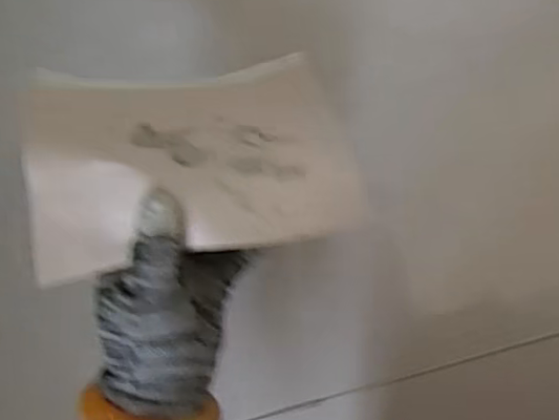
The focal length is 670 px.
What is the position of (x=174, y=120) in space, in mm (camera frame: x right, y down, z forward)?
(-61, -52, 391)

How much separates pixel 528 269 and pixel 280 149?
265 millimetres

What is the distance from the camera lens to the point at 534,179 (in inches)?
20.58

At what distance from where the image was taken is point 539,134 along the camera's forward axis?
1.685 ft

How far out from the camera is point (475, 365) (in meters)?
0.511

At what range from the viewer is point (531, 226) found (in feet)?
1.735

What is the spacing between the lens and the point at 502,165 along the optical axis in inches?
20.74

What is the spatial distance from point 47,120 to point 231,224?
11.5 cm

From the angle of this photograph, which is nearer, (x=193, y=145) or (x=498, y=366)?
(x=193, y=145)

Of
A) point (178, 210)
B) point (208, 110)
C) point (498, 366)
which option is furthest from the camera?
point (498, 366)

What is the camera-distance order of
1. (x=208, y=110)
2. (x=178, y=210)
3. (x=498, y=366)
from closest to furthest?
1. (x=178, y=210)
2. (x=208, y=110)
3. (x=498, y=366)

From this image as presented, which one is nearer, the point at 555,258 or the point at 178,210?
the point at 178,210

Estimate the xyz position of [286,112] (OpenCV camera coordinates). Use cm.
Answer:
(0.4, -5.9, 40.9)

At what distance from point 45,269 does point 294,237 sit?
0.428 feet

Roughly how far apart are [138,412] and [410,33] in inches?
13.88

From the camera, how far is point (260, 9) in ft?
1.593

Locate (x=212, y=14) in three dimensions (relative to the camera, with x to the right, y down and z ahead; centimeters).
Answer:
(-5.0, -14.6, 49.8)

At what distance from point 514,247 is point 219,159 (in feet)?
0.922

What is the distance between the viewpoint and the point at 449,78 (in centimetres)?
52.4

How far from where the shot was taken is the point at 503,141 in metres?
0.523

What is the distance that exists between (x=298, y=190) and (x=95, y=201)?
0.368ft

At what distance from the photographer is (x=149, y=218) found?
0.336 meters

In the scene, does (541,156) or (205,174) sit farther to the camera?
(541,156)
